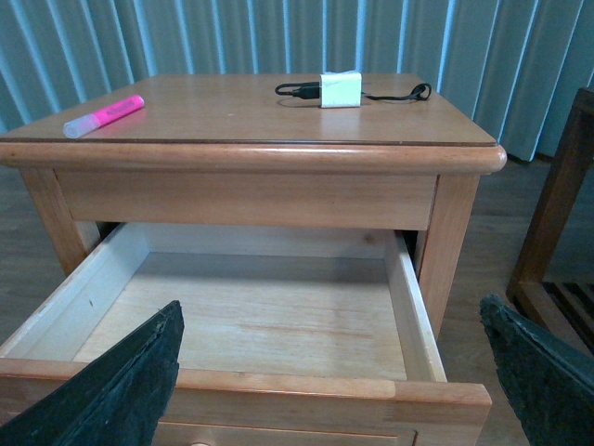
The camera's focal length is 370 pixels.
How far does the drawer @ 308,336 lie from the point of view of this shot? Tell me briefly. Answer: The scene depth at the drawer @ 308,336 is 39.8 cm.
Along the gripper's pointing direction, would the pink marker lie beyond a 60 cm advance? Answer: no
how far left-right is the pink marker relative to the hand
Answer in a sentence. Answer: The lateral offset of the pink marker from the gripper fingertips is 22.8 cm left.
How far up or down in the gripper frame must the TCP shift to be aligned with the drawer @ 308,336? Answer in a sentence. Answer: Looking through the wrist camera, the vertical separation between the gripper's forward line and the drawer @ 308,336 is 23.2 cm down.
